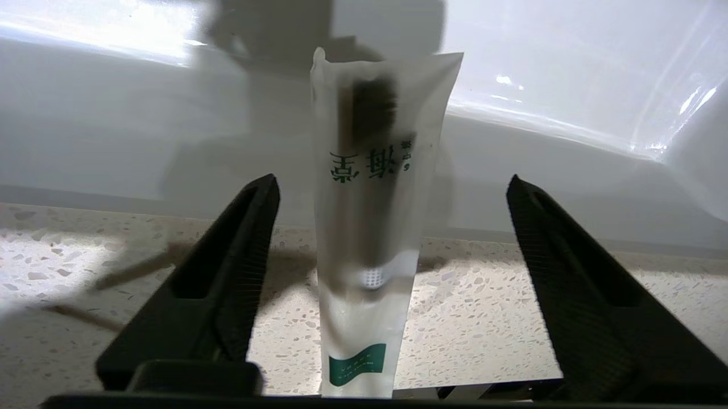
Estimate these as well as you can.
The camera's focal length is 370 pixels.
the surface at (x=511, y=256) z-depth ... 17.2 cm
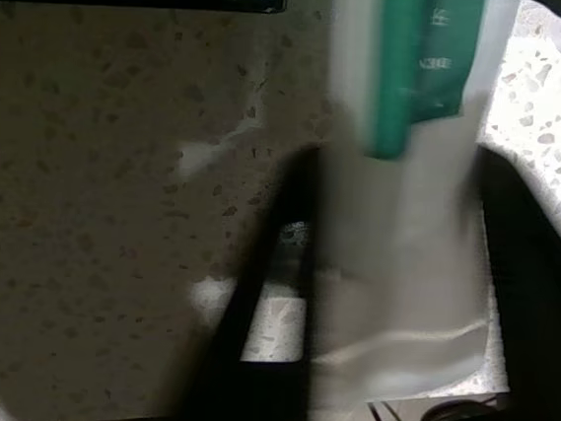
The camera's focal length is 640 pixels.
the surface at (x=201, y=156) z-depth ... 15.4 cm
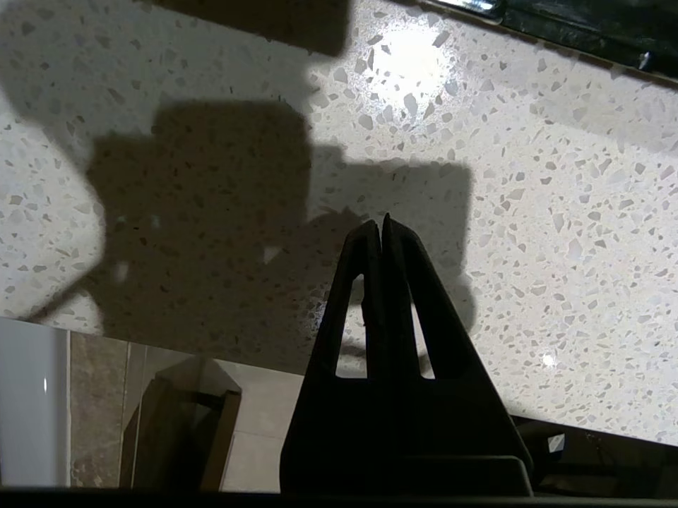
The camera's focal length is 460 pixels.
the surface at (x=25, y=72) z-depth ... 14.0 cm
